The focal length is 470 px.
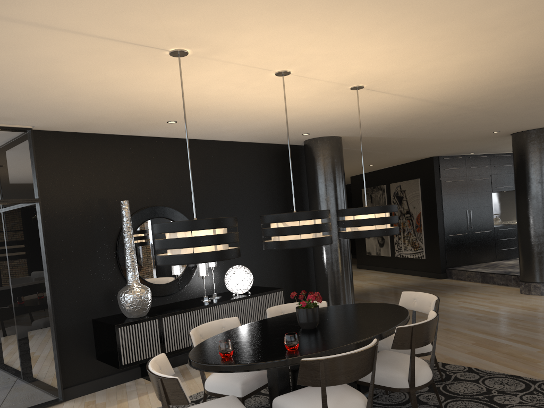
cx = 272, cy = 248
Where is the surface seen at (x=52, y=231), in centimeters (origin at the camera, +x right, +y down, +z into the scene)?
(-220, -18, 471)

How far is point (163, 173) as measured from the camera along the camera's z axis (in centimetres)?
555

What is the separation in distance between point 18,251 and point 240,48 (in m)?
2.99

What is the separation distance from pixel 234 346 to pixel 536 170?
6.60 meters

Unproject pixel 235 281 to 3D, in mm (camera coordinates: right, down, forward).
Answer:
(-440, 386, 5590)

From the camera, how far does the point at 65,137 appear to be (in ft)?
15.8

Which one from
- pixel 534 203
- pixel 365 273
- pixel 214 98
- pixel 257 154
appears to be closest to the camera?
pixel 214 98

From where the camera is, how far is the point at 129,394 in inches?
189

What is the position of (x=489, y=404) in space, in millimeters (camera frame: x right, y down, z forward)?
(1733, 1242, 3745)

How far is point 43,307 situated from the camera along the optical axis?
4642 millimetres

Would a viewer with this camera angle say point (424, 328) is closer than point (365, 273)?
Yes

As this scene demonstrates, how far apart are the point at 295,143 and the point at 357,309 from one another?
3.44 metres

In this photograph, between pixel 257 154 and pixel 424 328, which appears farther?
pixel 257 154

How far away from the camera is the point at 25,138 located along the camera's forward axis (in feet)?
15.0

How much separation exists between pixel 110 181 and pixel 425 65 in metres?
3.37

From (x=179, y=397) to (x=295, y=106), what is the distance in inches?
122

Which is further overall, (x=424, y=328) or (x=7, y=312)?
(x=7, y=312)

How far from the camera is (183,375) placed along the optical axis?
5238 mm

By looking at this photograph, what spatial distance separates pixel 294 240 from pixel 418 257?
27.8 feet

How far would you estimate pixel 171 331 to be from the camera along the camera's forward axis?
4916mm

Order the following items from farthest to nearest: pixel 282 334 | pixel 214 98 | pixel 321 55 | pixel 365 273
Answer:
pixel 365 273, pixel 214 98, pixel 282 334, pixel 321 55

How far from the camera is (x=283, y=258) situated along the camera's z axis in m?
6.82

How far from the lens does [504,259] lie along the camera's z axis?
36.4 feet
